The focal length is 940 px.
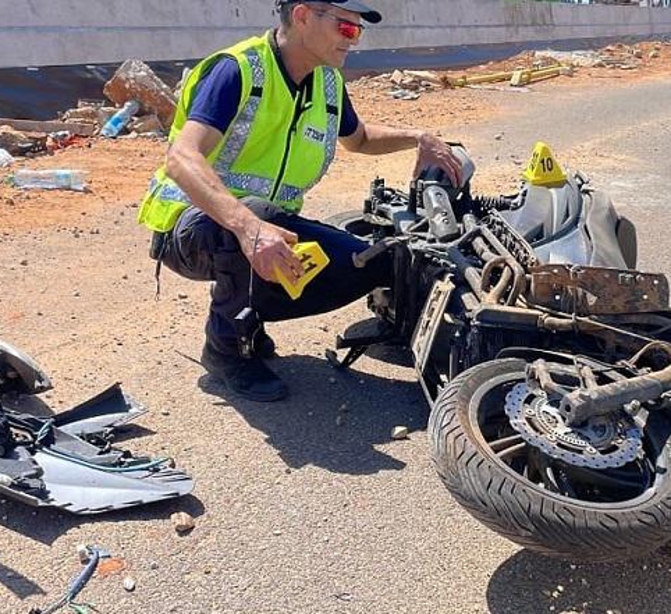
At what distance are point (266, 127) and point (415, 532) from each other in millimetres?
1773

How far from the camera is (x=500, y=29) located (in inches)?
1046

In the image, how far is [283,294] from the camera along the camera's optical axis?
159 inches

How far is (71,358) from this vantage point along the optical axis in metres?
4.31

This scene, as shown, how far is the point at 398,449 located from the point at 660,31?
4053 centimetres

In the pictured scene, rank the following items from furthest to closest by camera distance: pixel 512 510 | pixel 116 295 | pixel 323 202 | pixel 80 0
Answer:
pixel 80 0, pixel 323 202, pixel 116 295, pixel 512 510

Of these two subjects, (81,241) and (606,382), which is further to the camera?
(81,241)

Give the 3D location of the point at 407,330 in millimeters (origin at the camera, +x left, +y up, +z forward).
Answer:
(-307, -101, 4023)

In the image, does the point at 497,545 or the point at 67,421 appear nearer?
the point at 497,545

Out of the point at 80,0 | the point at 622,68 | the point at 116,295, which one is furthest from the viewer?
the point at 622,68

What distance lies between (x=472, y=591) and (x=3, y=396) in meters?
2.02

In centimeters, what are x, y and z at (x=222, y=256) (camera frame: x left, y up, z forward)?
(45, 20, 377)

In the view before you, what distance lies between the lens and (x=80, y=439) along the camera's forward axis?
11.0ft

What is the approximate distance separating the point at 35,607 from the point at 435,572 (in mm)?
1135

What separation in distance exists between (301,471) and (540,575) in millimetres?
965

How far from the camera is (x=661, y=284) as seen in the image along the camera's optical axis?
10.4 ft

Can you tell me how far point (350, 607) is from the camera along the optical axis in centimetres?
263

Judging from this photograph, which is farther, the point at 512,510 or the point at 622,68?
the point at 622,68

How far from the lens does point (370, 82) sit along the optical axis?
54.2 feet

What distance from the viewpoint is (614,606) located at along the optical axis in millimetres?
2644

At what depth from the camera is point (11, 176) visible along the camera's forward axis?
27.9 ft

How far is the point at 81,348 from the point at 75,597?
196cm

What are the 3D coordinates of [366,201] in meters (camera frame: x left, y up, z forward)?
(-0.16, 0.53, 4.68)
